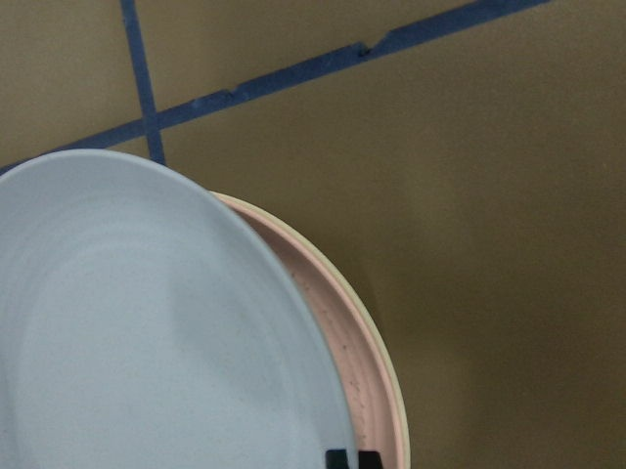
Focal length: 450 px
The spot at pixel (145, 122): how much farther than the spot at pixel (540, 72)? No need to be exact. That's about 75 mm.
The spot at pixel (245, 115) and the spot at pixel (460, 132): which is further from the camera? The spot at pixel (245, 115) is the more distant one.
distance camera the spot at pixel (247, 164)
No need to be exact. The depth is 235 mm.
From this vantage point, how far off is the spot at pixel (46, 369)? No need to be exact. 204 mm or so.
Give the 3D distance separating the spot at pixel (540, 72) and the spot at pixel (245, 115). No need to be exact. Looks like 137 mm.
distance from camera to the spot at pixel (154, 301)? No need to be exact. 184 mm from the camera.
